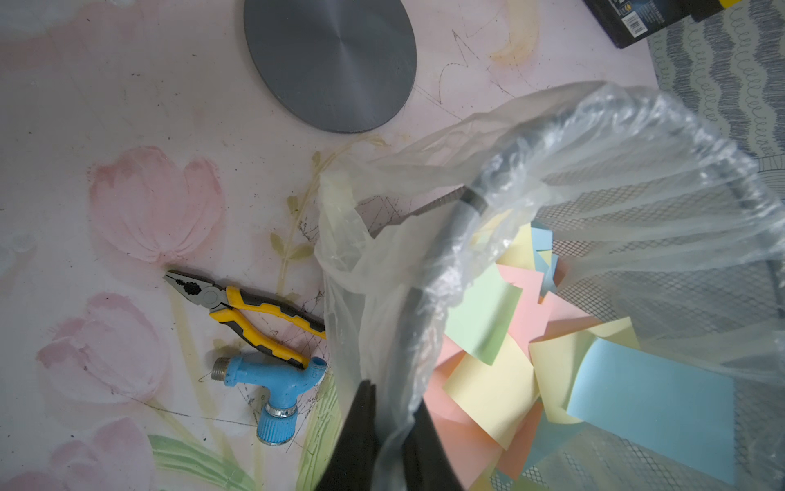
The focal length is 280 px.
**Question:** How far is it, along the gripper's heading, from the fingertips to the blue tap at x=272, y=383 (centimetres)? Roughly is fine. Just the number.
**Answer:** 13

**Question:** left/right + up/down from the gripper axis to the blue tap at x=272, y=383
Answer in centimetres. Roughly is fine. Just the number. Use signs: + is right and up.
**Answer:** -12, -16

